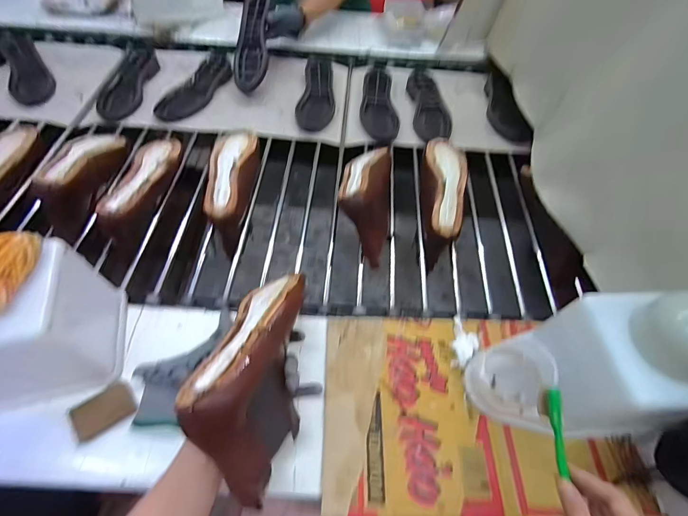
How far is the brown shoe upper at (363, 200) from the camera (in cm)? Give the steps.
Edges: (377, 147), (374, 268)
Real size ~ 23.2 cm
Size in pixels = sqrt((377 - 374)**2 + (268 - 147)**2) = 121 px
Focal length ~ 350 px
Distance = focal length * real size / size in pixels = 350 * 23.2 / 121 = 67.1 cm
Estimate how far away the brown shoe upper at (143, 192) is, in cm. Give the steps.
Edges: (173, 137), (117, 244)
Real size ~ 23.4 cm
Size in pixels = sqrt((173 - 117)**2 + (244 - 137)**2) = 121 px
Distance = focal length * real size / size in pixels = 350 * 23.4 / 121 = 67.7 cm
